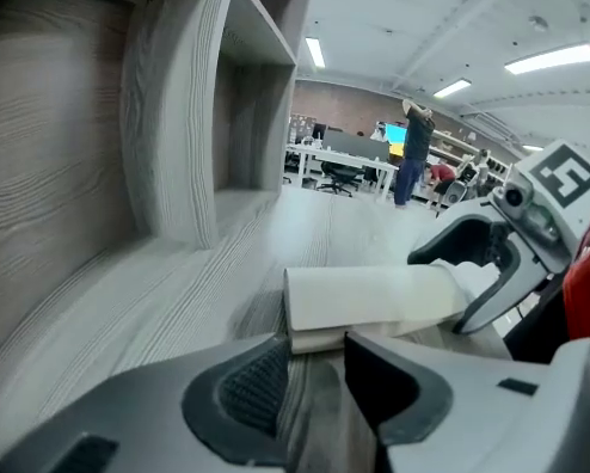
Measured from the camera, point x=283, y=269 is 18.4 centimetres away.
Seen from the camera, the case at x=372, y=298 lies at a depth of 12.6 centimetres.
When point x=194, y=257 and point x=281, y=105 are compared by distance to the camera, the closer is point x=194, y=257.
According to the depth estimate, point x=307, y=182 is 274.5 centimetres from the camera.
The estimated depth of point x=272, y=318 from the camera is 13.2 centimetres.
